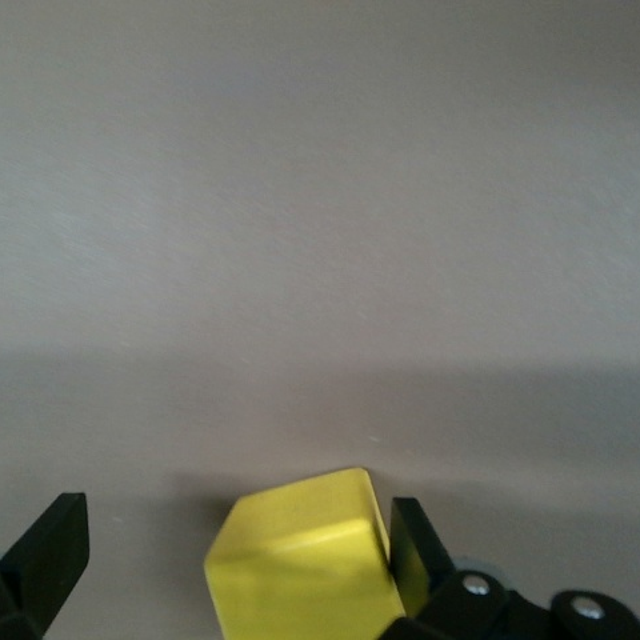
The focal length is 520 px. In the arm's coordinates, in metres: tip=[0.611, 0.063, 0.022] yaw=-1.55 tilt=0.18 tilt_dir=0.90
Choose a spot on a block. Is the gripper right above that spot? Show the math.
Block: pixel (296, 559)
Where the gripper would land: (248, 501)
Error right in the picture ≈ 0.018 m
Error up in the picture ≈ -0.006 m
Picture right, in the arm's axes = (cos(yaw), sin(yaw)) = (cos(-1.55), sin(-1.55)) = (0.021, -1.000)
Picture up, in the arm's axes = (-sin(yaw), cos(yaw)) = (1.000, 0.021)
Move = error right × picture right + error up × picture up = 0.018 × (0.021, -1.000) + (-0.006) × (1.000, 0.021) = (-0.006, -0.018) m
Target = tip + move = (0.611, 0.063) + (-0.006, -0.018) = (0.605, 0.045) m
Length of the move = √((-0.006)² + (-0.018)²) = 0.019 m
Lined up (within 0.02 m)? 0.019 < 0.02, so yes
